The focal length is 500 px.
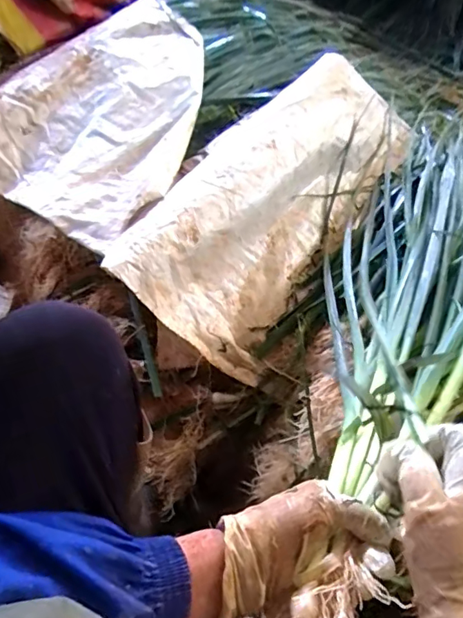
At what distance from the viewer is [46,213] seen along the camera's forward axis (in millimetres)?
656

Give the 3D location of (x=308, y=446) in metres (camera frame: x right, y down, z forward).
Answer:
(0.083, 0.149, 0.534)

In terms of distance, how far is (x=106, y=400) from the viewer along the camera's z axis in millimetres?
346

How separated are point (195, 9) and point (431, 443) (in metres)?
0.941

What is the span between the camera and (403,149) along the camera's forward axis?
0.832 metres

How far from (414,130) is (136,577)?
0.815 metres

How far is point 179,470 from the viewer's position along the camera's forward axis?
0.624 meters

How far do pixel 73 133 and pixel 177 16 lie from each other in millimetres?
359

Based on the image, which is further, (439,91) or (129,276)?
(439,91)

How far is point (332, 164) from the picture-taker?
0.745 metres

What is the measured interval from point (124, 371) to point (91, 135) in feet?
1.642

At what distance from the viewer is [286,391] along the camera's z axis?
24.34 inches

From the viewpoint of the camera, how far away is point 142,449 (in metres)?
0.388

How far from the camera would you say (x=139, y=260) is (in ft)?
1.755

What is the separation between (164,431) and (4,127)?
20.26 inches

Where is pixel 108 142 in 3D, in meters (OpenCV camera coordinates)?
(-0.184, -0.247, 0.738)

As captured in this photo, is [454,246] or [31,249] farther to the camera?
[31,249]

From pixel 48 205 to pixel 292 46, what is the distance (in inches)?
26.11

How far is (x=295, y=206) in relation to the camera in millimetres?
708

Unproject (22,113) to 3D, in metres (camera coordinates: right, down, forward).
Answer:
(-0.319, -0.298, 0.754)

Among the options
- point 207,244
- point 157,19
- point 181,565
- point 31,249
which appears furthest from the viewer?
point 157,19

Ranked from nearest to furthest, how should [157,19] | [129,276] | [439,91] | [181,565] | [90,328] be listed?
[181,565], [90,328], [129,276], [157,19], [439,91]
